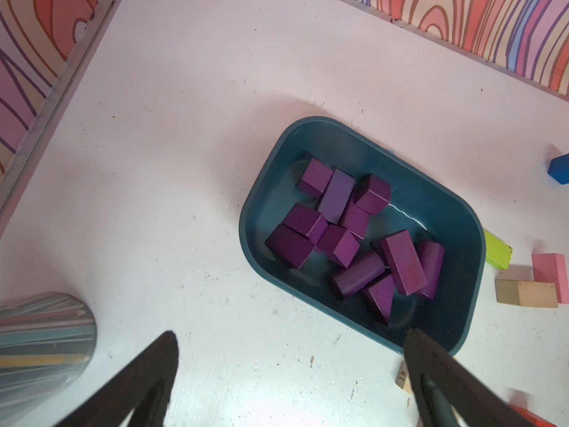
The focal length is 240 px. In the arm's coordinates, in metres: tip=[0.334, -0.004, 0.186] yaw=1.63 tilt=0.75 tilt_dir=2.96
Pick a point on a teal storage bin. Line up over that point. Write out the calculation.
Teal storage bin: at (426, 209)
Where the gripper would land: (257, 300)
Gap right in the image ~ 0.199 m
Gap up in the image ~ 0.096 m
Image right, in the arm's axes = (cos(yaw), sin(yaw)) = (cos(1.63), sin(1.63)) = (-0.059, 0.998)
Image up, in the arm's axes = (-sin(yaw), cos(yaw)) = (-0.998, -0.059)
Move = gap right * image right + gap up * image up = 0.199 * (-0.059, 0.998) + 0.096 * (-0.998, -0.059) = (-0.108, 0.193) m
New position = tip + move = (0.334, -0.004) + (-0.108, 0.193) = (0.226, 0.189) m
Length of the move = sqrt((-0.108)**2 + 0.193**2) = 0.221 m
Lined up before moving (within 0.02 m)? 0.221 >= 0.02, so no
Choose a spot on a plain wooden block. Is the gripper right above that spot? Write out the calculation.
Plain wooden block: at (519, 292)
Where the gripper would land: (257, 300)
Gap right in the image ~ 0.317 m
Gap up in the image ~ 0.004 m
Image right, in the arm's axes = (cos(yaw), sin(yaw)) = (cos(1.63), sin(1.63)) = (-0.059, 0.998)
Image up, in the arm's axes = (-sin(yaw), cos(yaw)) = (-0.998, -0.059)
Move = gap right * image right + gap up * image up = 0.317 * (-0.059, 0.998) + 0.004 * (-0.998, -0.059) = (-0.023, 0.316) m
New position = tip + move = (0.334, -0.004) + (-0.023, 0.316) = (0.311, 0.312) m
Length of the move = sqrt((-0.023)**2 + 0.316**2) = 0.317 m
Lined up (within 0.02 m)? 0.317 >= 0.02, so no
